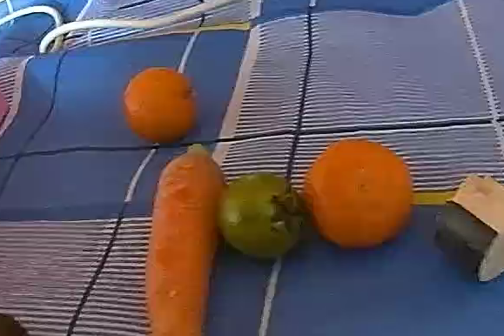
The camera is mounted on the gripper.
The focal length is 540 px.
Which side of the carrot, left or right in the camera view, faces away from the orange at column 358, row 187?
left
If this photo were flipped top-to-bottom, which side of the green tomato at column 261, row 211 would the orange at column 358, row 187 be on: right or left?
right
